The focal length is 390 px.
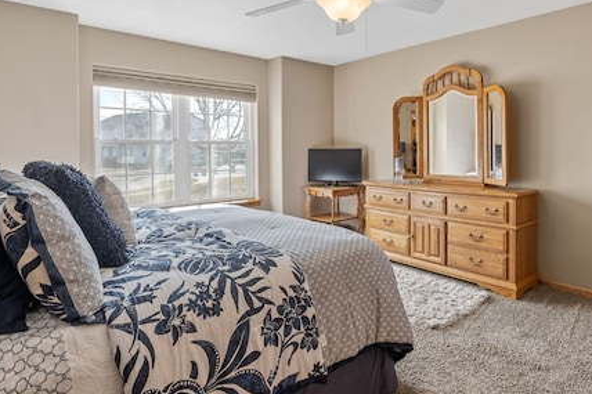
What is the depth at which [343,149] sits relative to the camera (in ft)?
15.6

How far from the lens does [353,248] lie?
1822 mm

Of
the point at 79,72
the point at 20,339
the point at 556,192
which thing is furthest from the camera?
the point at 79,72

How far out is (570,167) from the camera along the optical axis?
291cm

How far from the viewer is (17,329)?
120 cm

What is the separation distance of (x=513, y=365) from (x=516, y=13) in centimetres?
270

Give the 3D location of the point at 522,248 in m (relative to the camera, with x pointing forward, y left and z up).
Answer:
(3.00, -1.86, -0.42)

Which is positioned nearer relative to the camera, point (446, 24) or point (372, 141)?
point (446, 24)

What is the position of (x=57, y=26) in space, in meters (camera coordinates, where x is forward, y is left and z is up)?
(3.39, 1.95, 1.43)

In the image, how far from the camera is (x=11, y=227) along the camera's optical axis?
123 cm

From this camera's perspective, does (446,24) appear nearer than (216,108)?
Yes

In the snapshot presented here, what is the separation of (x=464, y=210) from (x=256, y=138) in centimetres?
269

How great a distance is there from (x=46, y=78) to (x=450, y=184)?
12.0 feet

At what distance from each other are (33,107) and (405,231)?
3.37 m

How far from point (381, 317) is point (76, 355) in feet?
3.86

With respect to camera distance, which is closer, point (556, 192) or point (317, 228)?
point (317, 228)

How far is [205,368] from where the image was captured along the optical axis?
4.28ft

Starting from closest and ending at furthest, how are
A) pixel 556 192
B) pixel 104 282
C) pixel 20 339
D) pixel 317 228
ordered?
pixel 20 339, pixel 104 282, pixel 317 228, pixel 556 192

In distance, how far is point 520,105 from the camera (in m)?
3.16

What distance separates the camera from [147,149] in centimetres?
431

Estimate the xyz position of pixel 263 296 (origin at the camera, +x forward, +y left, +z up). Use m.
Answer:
(1.44, 0.10, -0.35)

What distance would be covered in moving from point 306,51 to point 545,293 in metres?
3.43

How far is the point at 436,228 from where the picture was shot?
11.4 feet
